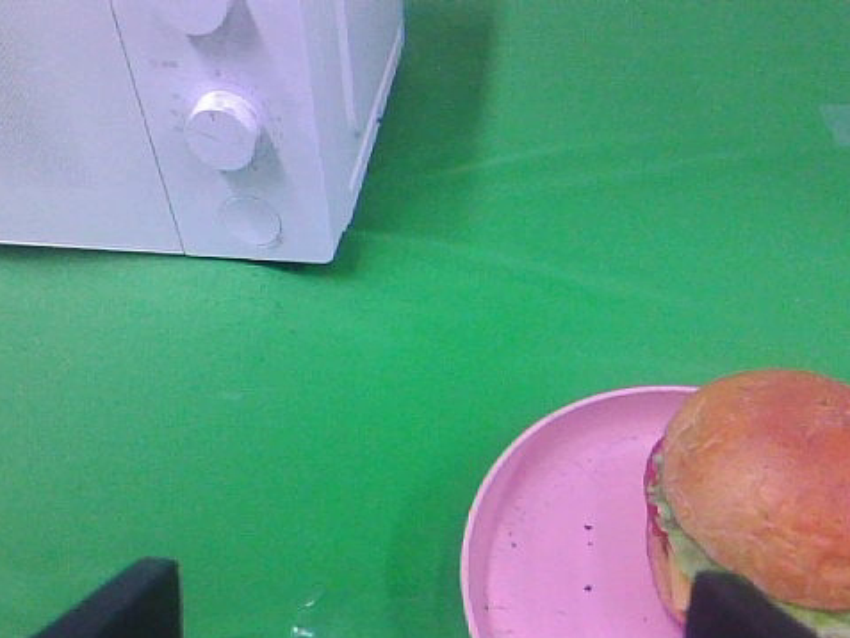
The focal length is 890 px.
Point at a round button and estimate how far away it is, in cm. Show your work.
Location: (223, 129)
Opposite edges: (187, 118), (257, 141)
Size in the image = √((257 - 187)² + (141 - 118)²) = 74 px
True size ≈ 3.5 cm
Distance = focal length · true size / size in the image = 890 · 3.5 / 74 = 42.1 cm
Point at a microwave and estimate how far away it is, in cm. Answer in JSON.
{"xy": [141, 125], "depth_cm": 47.3}
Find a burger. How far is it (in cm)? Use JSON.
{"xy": [786, 482], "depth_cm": 30.6}
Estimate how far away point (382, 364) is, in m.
0.49
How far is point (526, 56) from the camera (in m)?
0.72
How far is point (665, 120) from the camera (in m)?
0.65
